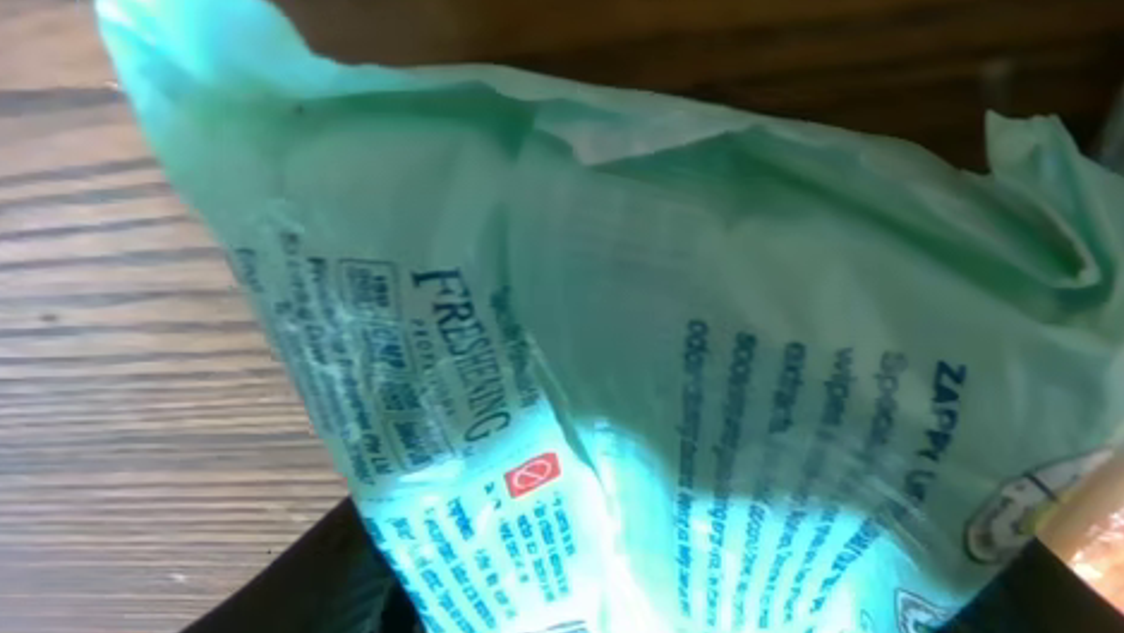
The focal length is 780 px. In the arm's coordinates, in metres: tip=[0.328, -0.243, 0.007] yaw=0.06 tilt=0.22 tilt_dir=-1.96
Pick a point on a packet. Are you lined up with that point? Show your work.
Packet: pixel (720, 360)
Spot straight below the gripper: (649, 496)
Offset right in the image: about 0.006 m
Offset up in the image: about 0.040 m
Image right, in the arm's axes = (cos(yaw), sin(yaw)) = (cos(0.06), sin(0.06)) = (0.998, 0.060)
Image up, in the arm's axes = (-sin(yaw), cos(yaw)) = (-0.060, 0.998)
Move = offset right * image right + offset up * image up = 0.006 * (0.998, 0.060) + 0.040 * (-0.060, 0.998) = (0.004, 0.040) m
New position = tip + move = (0.328, -0.243) + (0.004, 0.040) = (0.332, -0.203) m
Distance to move = sqrt(0.004^2 + 0.040^2) = 0.040 m
Lined up (within 0.02 m)? 0.040 >= 0.02, so no
